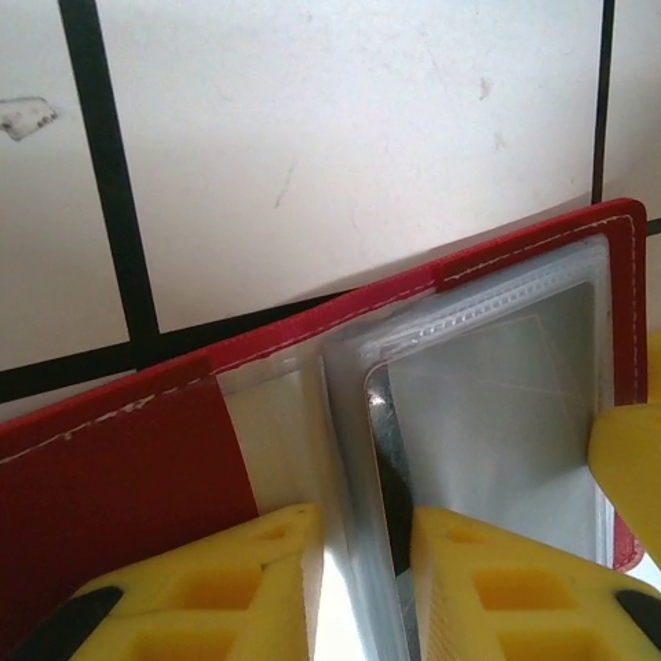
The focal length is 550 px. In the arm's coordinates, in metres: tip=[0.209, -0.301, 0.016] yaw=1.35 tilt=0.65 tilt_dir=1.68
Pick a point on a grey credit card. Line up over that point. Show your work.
Grey credit card: at (500, 415)
Spot straight below the gripper: (367, 532)
Gap right in the image ≈ 0.029 m
Gap up in the image ≈ 0.015 m
Image right, in the arm's axes = (cos(yaw), sin(yaw)) = (cos(1.35), sin(1.35)) = (0.219, 0.976)
Image up, in the arm's axes = (-sin(yaw), cos(yaw)) = (-0.976, 0.219)
Move = gap right * image right + gap up * image up = 0.029 * (0.219, 0.976) + 0.015 * (-0.976, 0.219) = (-0.008, 0.032) m
Target = tip + move = (0.209, -0.301) + (-0.008, 0.032) = (0.201, -0.269) m
Distance to move = sqrt((-0.008)^2 + 0.032^2) = 0.033 m
Lined up before the move (within 0.02 m)? 0.033 >= 0.02, so no
